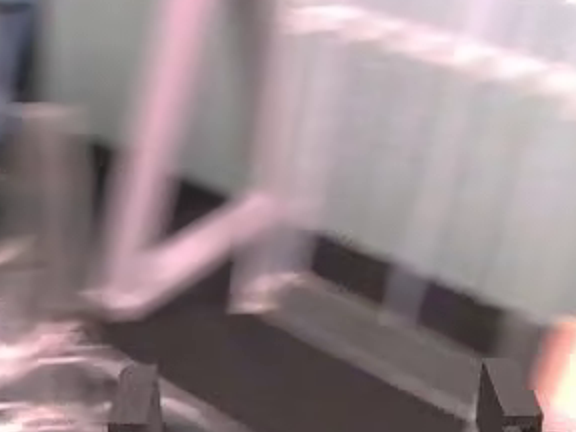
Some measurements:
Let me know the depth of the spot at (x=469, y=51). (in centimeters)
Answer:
The estimated depth of the spot at (x=469, y=51) from the camera is 36.9cm.
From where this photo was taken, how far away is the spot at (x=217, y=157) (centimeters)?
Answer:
From the lens, the spot at (x=217, y=157) is about 100.3cm away.
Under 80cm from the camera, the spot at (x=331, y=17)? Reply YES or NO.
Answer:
YES.
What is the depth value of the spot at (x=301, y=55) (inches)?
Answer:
From where the picture was taken, the spot at (x=301, y=55) is about 15.8in away.
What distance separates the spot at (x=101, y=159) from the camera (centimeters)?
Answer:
Relative to the camera, the spot at (x=101, y=159) sits at a depth of 63.9cm.
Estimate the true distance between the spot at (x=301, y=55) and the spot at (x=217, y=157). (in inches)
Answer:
The spot at (x=217, y=157) lies at a distance from the spot at (x=301, y=55) of about 23.9in.
